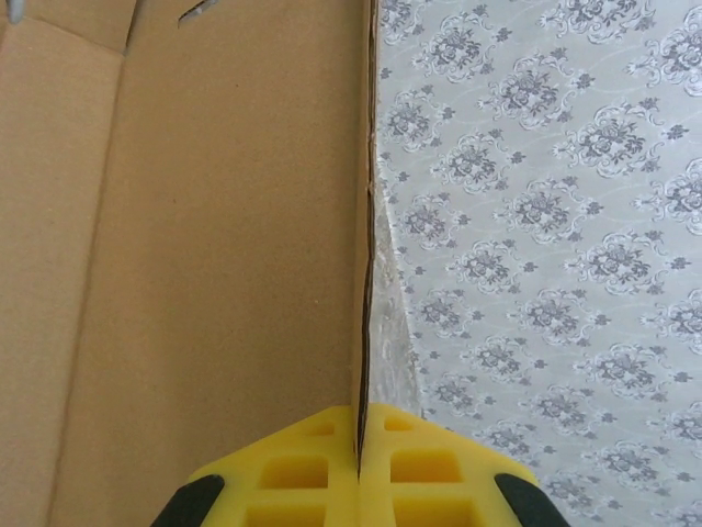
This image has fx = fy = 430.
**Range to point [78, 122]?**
240mm

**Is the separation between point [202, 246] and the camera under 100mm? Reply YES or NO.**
NO

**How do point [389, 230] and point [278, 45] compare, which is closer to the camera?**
point [278, 45]

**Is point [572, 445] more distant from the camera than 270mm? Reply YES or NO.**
YES

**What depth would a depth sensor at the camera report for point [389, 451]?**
71mm

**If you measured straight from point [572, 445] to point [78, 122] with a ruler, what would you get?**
564mm

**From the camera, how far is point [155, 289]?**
205mm

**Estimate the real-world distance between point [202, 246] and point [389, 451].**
145mm

